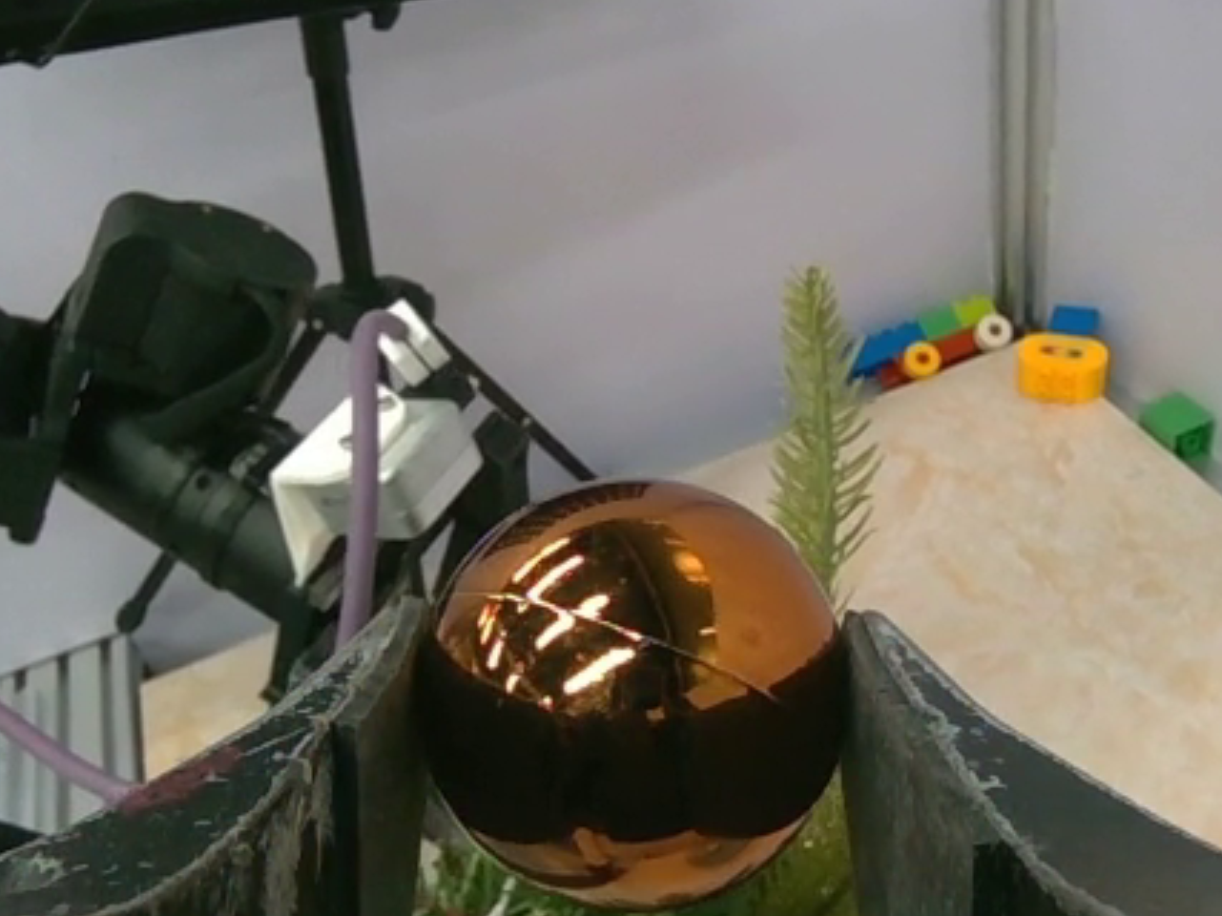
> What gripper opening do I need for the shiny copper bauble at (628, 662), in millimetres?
44 mm
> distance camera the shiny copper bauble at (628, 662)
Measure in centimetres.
Its depth is about 12.0 cm.
